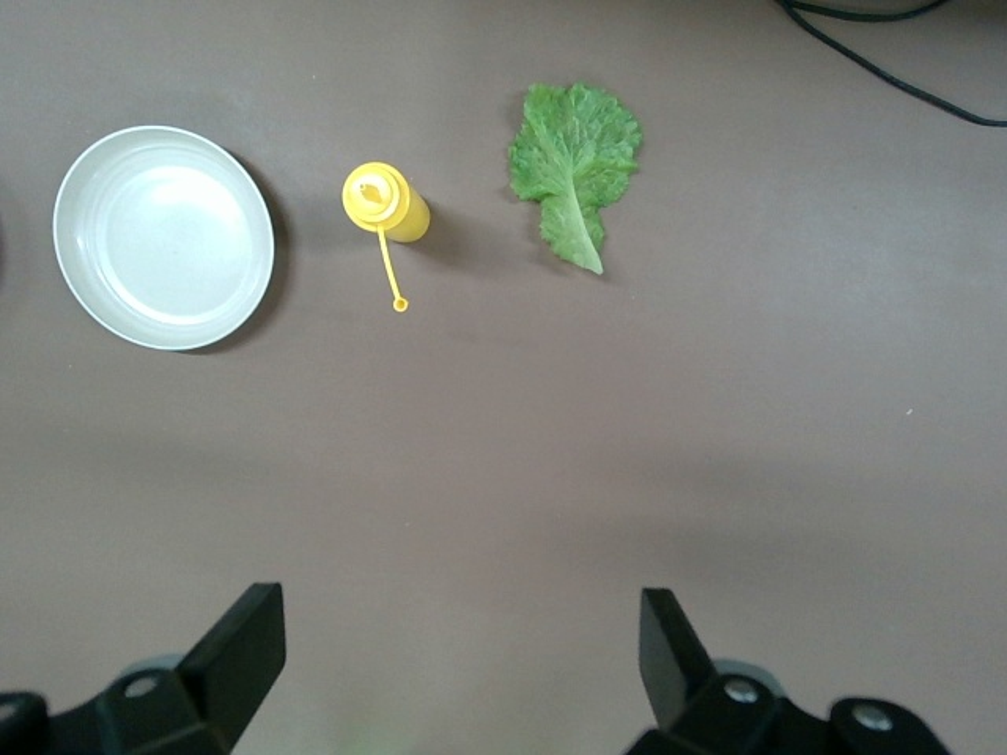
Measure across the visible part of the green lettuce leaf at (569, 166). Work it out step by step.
Real span ≈ 14.1 cm
Opposite edges: (545, 239), (596, 88)
Span in the image = √((596 − 545)² + (239 − 88)²) = 159 px
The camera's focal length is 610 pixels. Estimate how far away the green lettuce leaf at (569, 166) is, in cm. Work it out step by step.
Distance from the camera = focal length × real span / span in the image = 610 × 14.1 / 159 = 54.1 cm
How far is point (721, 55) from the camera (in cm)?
54.4
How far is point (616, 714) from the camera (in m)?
0.651
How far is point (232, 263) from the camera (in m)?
0.569
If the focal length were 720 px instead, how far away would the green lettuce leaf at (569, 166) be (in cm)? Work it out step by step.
Distance from the camera = focal length × real span / span in the image = 720 × 14.1 / 159 = 63.8 cm
